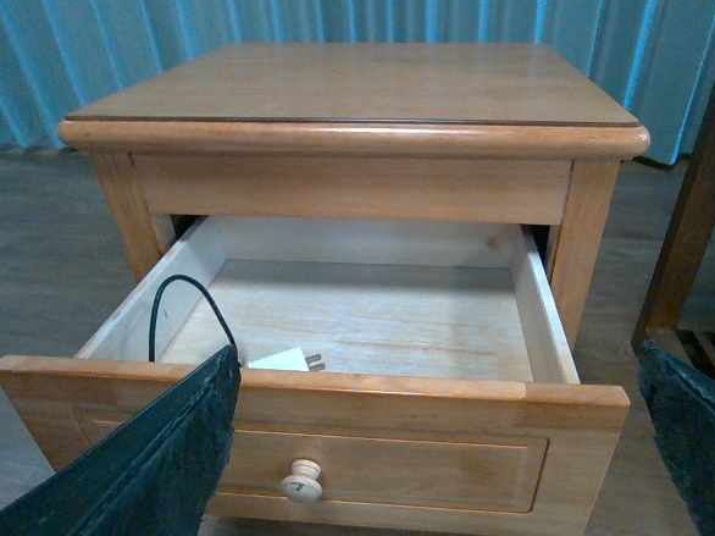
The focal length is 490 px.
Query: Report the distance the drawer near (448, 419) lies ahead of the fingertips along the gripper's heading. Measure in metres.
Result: 0.113 metres more.
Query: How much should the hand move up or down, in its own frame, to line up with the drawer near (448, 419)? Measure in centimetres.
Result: Move the gripper 15.0 centimetres down.
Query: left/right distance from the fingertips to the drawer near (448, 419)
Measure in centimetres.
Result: Approximately 2.4 centimetres to the right.
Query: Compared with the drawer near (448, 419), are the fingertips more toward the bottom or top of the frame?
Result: The fingertips are nearer the top of the frame than the drawer near (448, 419).
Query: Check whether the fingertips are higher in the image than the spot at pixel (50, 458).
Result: Yes.
